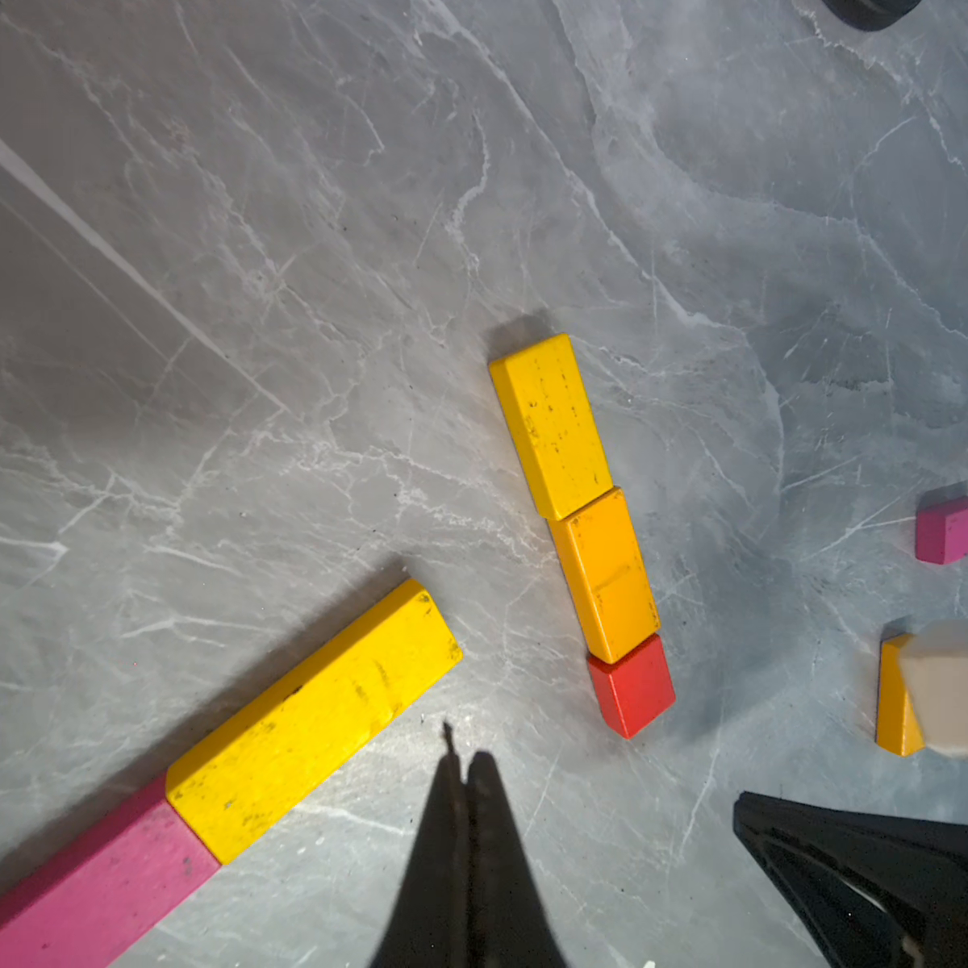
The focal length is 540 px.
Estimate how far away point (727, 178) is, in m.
0.246
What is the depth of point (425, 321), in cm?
19.0
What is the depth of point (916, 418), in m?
0.325
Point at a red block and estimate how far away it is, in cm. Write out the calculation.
Location: (635, 690)
Edge pixels: (598, 700), (671, 677)
Size in the image = √((671 - 598)² + (700 - 677)²) = 77 px
True size ≈ 3.4 cm
Distance from the camera = focal length × true size / size in the image = 540 × 3.4 / 77 = 23.8 cm
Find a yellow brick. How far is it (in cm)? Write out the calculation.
Location: (242, 778)
Edge pixels: (282, 678), (349, 758)
Size in the image = √((349 - 282)² + (758 - 678)²) = 104 px
True size ≈ 3.2 cm
Distance from the camera = focal length × true size / size in the image = 540 × 3.2 / 104 = 16.6 cm
